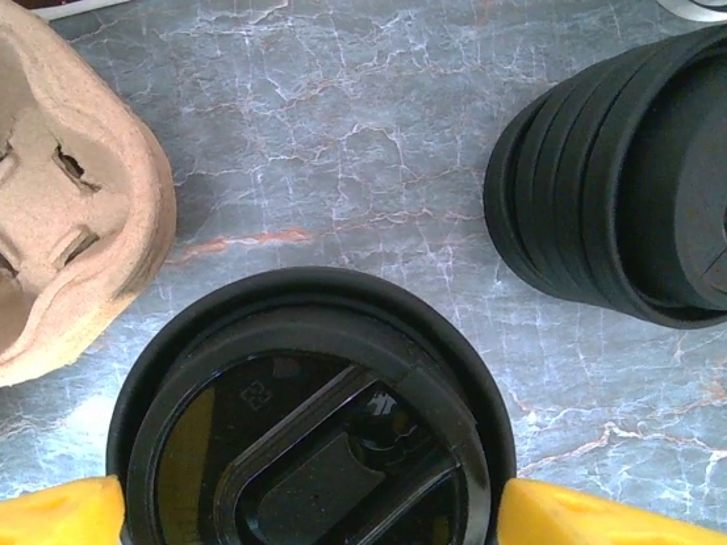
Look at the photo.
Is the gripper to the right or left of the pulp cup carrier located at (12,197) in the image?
right
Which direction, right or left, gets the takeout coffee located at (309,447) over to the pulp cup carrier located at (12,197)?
left
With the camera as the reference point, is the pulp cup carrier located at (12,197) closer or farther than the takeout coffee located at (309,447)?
farther
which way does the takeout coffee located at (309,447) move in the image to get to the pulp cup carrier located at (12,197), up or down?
up
